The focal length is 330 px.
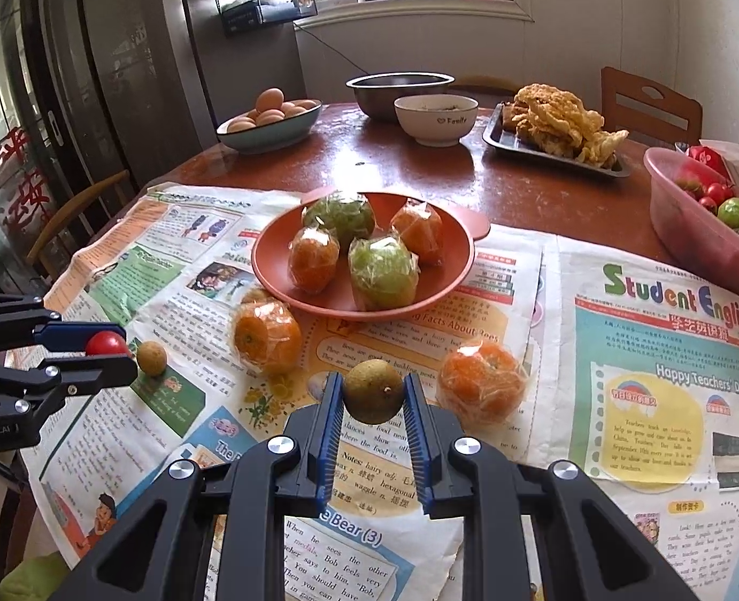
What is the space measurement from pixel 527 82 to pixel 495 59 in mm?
144

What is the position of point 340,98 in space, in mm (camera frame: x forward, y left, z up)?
(1156, 118, 821)

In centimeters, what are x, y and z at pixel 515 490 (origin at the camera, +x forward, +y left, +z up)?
(6.1, -3.3, -4.3)

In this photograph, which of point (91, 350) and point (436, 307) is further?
point (436, 307)

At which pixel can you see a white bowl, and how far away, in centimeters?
(436, 119), 35.0 centimeters

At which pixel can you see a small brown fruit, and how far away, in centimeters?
(152, 358), 18.2 centimeters

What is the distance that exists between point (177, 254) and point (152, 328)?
0.325 feet

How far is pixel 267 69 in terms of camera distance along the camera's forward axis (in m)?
0.899

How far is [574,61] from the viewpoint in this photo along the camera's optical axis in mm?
769

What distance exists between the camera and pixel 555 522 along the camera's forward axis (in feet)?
0.173

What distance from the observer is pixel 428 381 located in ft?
0.559

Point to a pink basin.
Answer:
(698, 228)

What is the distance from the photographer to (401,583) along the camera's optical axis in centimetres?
10.0

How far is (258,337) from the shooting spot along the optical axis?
6.29 inches

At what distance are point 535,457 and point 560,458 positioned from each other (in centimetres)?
1.4

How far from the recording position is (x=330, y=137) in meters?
0.472

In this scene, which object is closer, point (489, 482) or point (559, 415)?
point (489, 482)

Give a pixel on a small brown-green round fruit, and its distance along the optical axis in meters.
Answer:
(374, 394), 0.110 meters

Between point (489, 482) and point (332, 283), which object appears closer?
point (489, 482)

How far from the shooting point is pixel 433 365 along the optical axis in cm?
17.7

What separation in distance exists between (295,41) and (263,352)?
1.346m

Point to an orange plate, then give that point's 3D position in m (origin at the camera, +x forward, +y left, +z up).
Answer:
[270, 271], at (0.226, 0.070, 0.021)

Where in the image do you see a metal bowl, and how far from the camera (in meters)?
(401,86), 0.421 meters
